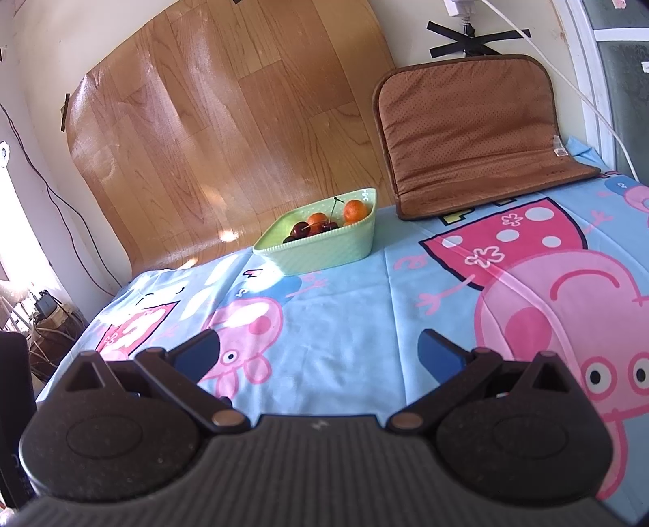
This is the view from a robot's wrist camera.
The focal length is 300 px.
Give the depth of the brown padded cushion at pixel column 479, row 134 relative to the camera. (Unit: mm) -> ~464 millimeters.
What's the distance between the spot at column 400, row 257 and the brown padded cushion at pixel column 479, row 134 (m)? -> ~0.321 meters.
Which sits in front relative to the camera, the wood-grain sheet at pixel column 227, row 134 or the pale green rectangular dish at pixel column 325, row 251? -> The pale green rectangular dish.
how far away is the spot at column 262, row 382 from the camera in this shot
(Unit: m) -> ~0.254 meters.
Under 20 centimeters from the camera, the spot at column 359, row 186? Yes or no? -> No.
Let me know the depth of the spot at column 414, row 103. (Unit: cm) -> ~45.6 centimeters.
